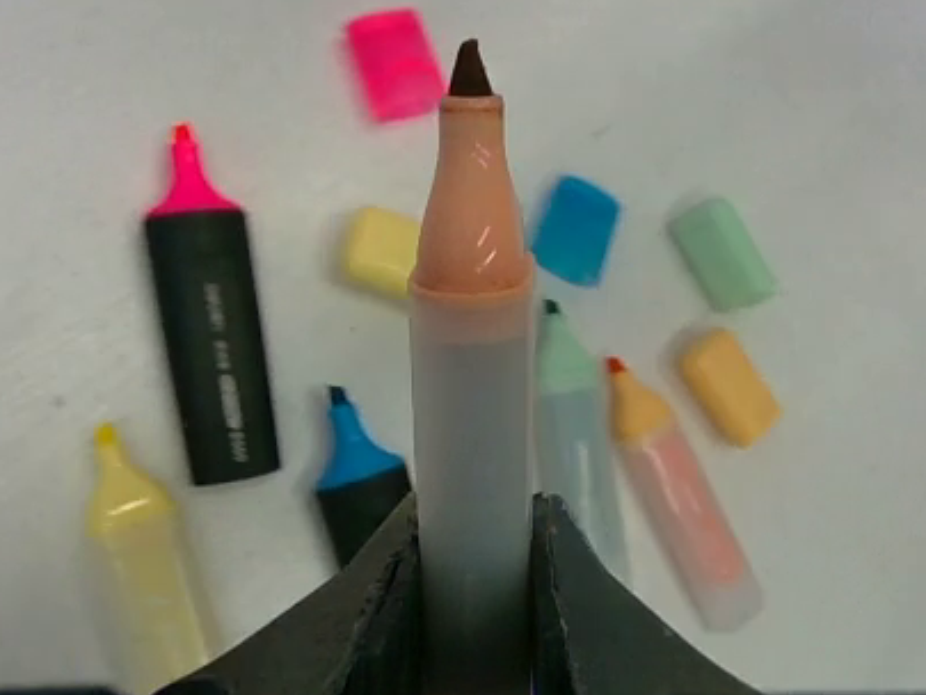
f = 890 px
[request] Is the blue cap seen at [581, 216] supposed to come closer to the camera or go farther from the camera to get to the peach pen seen at [474, 264]?
[reply] closer
[request] Does the blue cap seen at [581, 216] measure under 6 centimetres across?
[reply] yes
